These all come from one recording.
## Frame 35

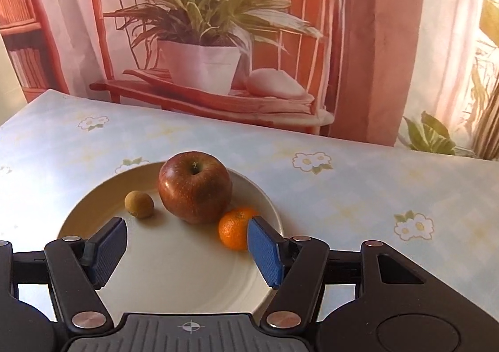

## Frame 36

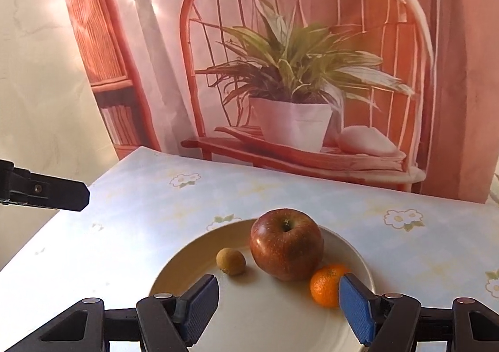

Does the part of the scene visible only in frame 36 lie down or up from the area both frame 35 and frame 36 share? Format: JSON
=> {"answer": "up"}
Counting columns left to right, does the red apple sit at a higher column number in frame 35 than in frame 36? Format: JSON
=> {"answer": "no"}
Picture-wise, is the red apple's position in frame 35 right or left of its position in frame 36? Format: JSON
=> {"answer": "left"}
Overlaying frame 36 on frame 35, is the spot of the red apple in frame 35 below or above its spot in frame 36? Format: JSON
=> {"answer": "above"}
